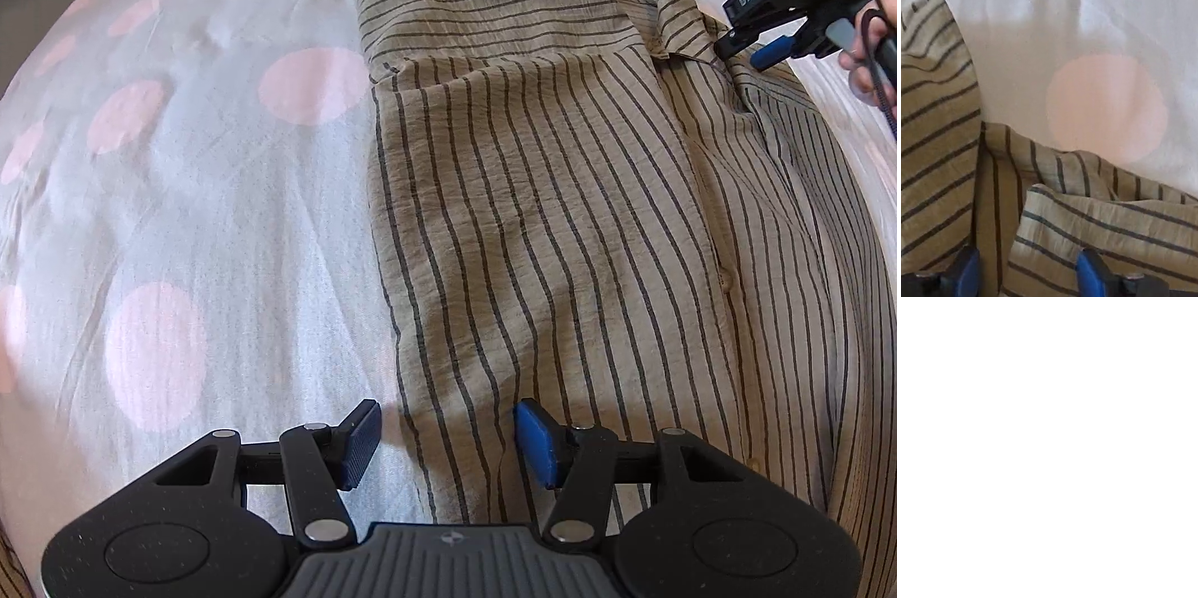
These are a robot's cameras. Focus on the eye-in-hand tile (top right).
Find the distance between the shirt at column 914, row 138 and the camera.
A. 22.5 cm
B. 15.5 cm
B
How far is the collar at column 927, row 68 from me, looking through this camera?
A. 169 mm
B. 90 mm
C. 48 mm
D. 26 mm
A
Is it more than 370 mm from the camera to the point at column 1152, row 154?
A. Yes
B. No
B
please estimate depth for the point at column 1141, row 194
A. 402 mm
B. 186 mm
B
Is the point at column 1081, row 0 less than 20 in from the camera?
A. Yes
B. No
A
